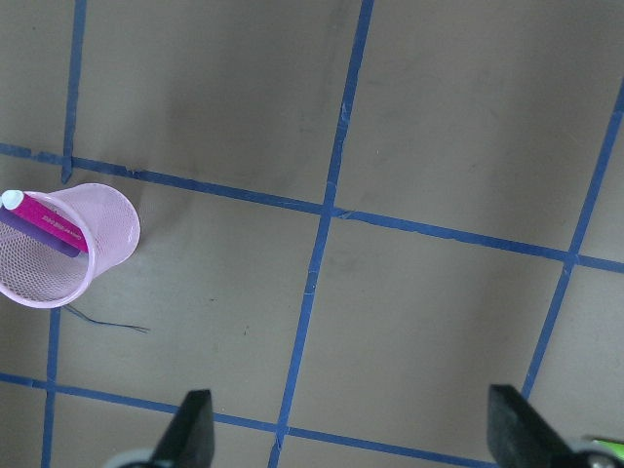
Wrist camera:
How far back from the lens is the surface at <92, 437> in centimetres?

48.8 cm.

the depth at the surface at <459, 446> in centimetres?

48.0 cm.

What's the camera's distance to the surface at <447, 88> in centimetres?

40.0 cm.

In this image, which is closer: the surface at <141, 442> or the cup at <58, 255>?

The cup at <58, 255>.

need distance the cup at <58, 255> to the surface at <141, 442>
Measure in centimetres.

22.3 cm.

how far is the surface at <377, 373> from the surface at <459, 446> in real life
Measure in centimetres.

12.2 cm.

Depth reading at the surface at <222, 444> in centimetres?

48.6 cm.

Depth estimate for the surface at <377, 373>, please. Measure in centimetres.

46.4 cm.

